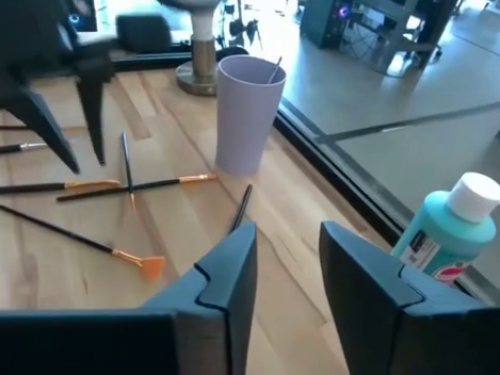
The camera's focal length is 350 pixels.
the blue bottle left or right of hand: right
